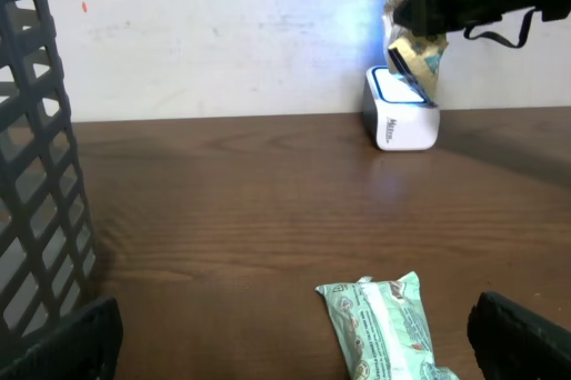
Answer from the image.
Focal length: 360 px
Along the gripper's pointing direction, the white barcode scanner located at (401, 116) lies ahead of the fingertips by 39.9 cm.
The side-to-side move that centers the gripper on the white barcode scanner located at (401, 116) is 14.1 cm to the right.
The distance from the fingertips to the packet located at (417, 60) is 38.7 cm.
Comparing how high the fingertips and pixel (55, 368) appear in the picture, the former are higher.
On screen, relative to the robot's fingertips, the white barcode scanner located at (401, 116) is higher.
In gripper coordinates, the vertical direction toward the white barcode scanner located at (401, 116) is down.
